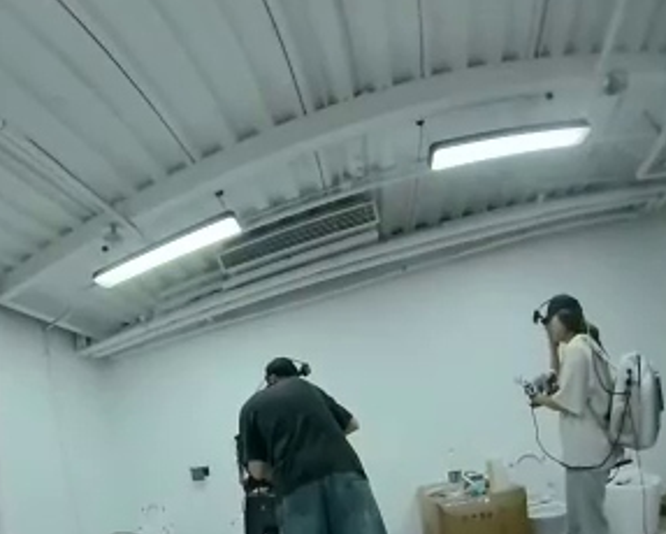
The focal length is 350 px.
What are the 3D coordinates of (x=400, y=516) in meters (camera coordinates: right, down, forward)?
(0.742, 1.984, 2.638)

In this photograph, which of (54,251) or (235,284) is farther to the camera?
(235,284)

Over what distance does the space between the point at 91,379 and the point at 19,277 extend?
1572 mm

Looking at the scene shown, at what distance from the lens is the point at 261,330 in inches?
137.23

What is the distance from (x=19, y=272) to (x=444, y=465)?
3932 millimetres

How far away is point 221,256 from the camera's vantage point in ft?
9.488

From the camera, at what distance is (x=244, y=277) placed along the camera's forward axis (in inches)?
123.77

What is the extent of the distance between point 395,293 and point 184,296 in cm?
202.0

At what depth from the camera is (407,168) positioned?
2875 mm

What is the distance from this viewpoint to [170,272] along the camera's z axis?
3.136 meters

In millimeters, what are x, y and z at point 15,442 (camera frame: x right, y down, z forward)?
(-2500, 1296, 1761)

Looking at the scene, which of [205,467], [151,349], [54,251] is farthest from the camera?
[151,349]

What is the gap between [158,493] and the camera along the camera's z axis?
272.6 centimetres

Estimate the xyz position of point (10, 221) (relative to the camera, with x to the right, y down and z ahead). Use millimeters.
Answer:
(-2136, -519, 1845)

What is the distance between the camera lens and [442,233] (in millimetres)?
3262

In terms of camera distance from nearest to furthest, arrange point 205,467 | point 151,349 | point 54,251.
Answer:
point 54,251
point 205,467
point 151,349

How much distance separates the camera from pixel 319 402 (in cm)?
154.5

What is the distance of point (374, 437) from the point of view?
116.31 inches

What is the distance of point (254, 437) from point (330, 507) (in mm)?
514

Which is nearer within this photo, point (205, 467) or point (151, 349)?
point (205, 467)

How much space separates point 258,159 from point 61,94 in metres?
1.144

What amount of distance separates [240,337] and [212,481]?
1.502 m

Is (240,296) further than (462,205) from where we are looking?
No
